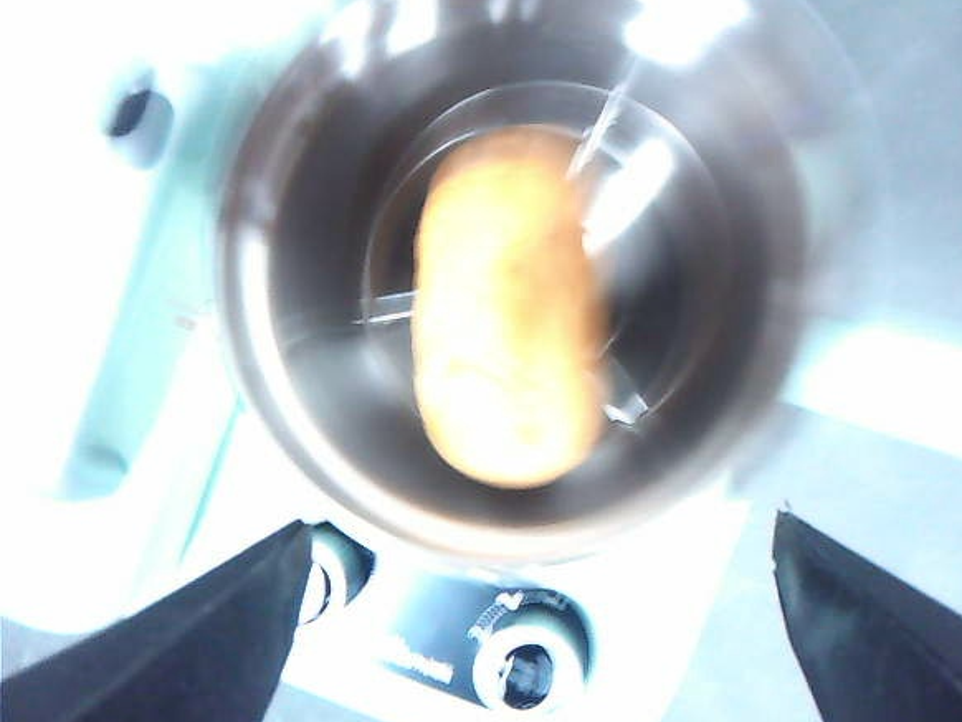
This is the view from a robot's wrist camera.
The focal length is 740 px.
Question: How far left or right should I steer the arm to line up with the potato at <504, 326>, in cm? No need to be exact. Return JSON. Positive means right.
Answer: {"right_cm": -1}

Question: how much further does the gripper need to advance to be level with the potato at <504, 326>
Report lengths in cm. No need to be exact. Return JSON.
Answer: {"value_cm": 7}

